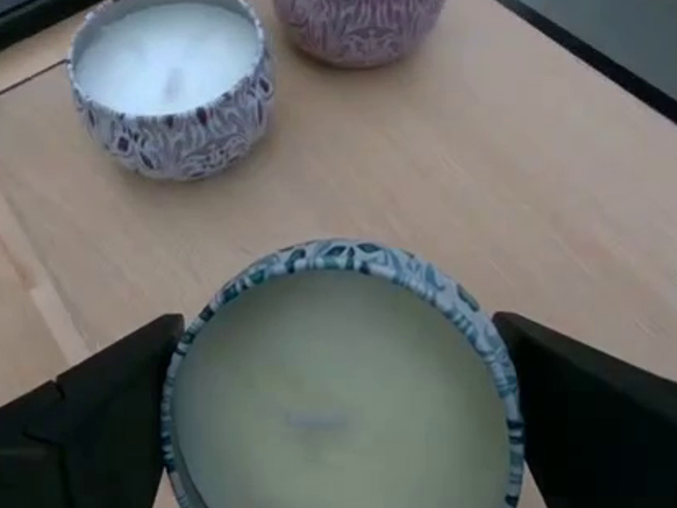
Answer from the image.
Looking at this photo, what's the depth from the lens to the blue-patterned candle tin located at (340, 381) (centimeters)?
Depth: 9.0 cm.
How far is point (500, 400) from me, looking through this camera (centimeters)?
Estimated at 8.5 cm.
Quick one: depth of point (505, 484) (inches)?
About 3.3 in from the camera.
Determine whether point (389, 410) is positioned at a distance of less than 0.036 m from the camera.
no
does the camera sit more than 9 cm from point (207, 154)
yes
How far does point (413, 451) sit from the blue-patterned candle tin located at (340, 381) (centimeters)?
1.6 cm
